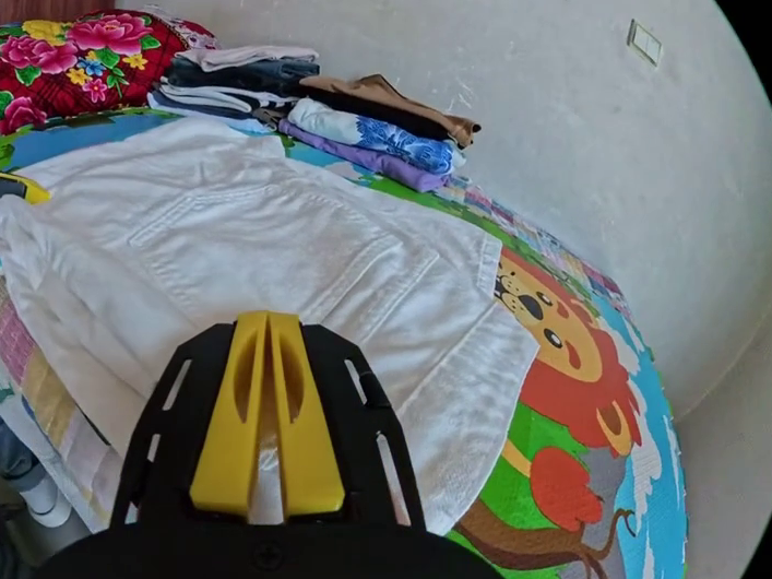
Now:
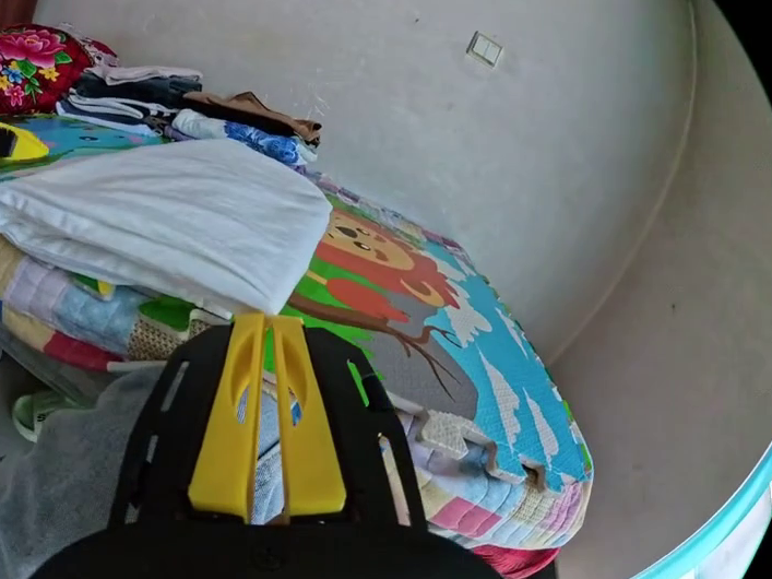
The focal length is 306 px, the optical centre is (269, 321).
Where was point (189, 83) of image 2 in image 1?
[304, 66]
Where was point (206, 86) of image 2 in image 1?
[325, 69]
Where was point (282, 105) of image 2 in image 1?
[419, 92]
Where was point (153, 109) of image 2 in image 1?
[263, 100]
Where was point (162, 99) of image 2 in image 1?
[273, 87]
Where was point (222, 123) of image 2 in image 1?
[353, 119]
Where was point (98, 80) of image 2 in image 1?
[193, 66]
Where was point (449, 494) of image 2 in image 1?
out of view
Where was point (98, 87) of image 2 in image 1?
[194, 75]
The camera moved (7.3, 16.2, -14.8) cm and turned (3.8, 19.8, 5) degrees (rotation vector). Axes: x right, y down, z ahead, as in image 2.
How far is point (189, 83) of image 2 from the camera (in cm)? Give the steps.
Match in image 1: (304, 66)
Lens distortion: too large to triangulate
Depth ≈ 90.2 cm
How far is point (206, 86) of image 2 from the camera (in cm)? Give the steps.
Match in image 1: (325, 69)
Lens distortion: too large to triangulate
Depth ≈ 106.8 cm
